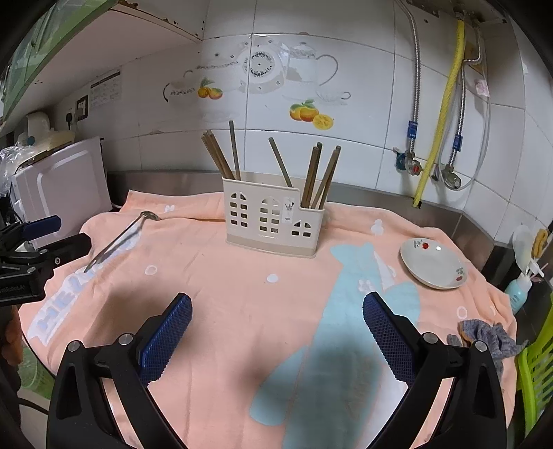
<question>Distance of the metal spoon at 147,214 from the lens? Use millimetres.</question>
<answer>457</answer>
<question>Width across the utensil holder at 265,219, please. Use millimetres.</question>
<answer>187</answer>
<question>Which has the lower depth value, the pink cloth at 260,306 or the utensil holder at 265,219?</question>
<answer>pink cloth</answer>
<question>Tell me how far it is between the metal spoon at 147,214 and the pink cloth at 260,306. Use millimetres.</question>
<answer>364</answer>
